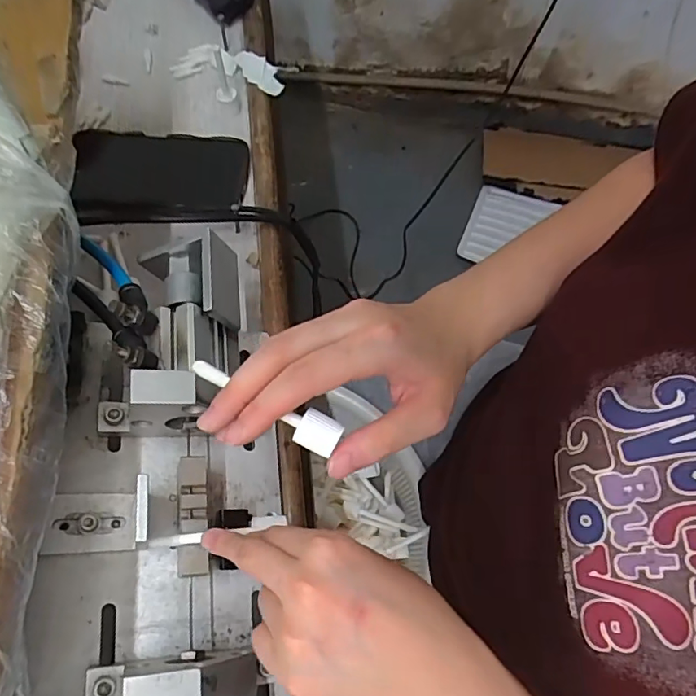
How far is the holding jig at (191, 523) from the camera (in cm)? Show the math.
Opposite edges: (193, 456), (193, 576)
Real size ≈ 7.2 cm
Size in pixels = 576 - 456 = 120 px
Focal length ≈ 520 px
Distance = focal length · real size / size in pixels = 520 · 7.2 / 120 = 31.2 cm
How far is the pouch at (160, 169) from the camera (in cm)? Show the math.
Opposite edges: (75, 169), (248, 175)
Real size ≈ 15.6 cm
Size in pixels = √((248 - 75)² + (175 - 169)²) = 173 px
Distance = focal length · real size / size in pixels = 520 · 15.6 / 173 = 46.9 cm
